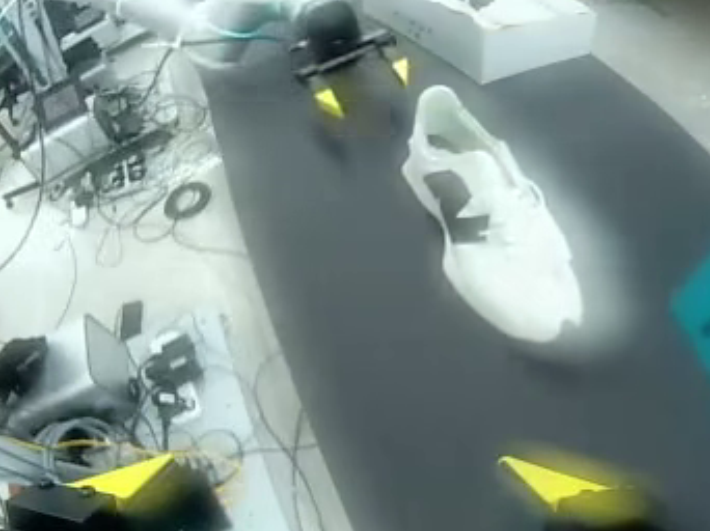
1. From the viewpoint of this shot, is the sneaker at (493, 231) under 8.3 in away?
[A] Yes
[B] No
B
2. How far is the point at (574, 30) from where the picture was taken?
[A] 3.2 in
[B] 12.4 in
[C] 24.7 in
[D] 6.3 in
C
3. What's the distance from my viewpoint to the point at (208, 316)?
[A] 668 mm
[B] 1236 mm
B
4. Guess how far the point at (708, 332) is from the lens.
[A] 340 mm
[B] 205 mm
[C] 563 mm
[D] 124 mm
A
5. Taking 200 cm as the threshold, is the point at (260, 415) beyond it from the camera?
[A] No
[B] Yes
A
